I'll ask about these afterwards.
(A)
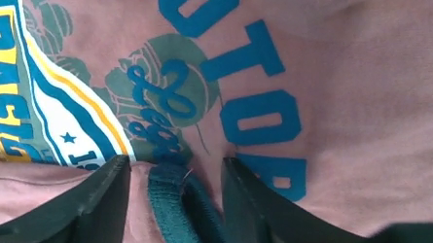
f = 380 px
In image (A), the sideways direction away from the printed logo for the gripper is right.
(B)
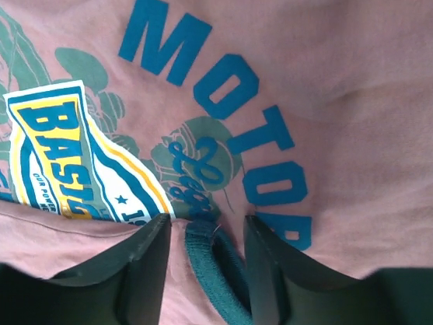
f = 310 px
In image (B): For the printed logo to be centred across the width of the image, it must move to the right.
